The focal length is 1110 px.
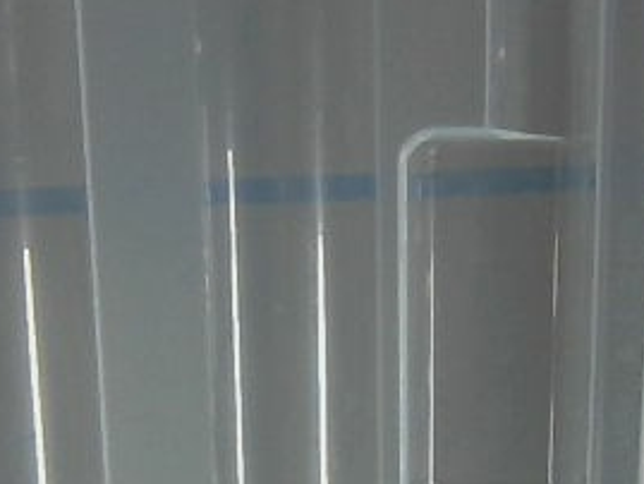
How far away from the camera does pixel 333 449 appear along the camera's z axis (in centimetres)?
43.9

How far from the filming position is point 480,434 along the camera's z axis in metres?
0.439

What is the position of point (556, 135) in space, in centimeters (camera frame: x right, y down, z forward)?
(9.0, -4.1, 42.9)

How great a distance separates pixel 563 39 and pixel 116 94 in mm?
168

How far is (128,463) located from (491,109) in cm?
19.7

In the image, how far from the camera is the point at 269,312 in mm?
434

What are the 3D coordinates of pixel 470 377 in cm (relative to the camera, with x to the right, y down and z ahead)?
(5.9, 5.3, 43.7)

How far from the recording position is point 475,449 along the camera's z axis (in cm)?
43.9

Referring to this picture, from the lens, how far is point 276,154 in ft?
1.408

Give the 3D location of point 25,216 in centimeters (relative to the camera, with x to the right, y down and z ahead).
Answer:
(-11.0, -0.9, 43.0)

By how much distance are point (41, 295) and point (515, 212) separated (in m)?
0.184

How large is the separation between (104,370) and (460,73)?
0.177 metres

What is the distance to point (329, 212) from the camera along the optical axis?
431 mm

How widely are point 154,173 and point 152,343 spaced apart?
2.54 inches

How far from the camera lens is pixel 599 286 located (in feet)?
1.411

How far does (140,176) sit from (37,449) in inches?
4.47

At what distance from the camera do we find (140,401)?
436 millimetres

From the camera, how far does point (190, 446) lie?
43.8cm
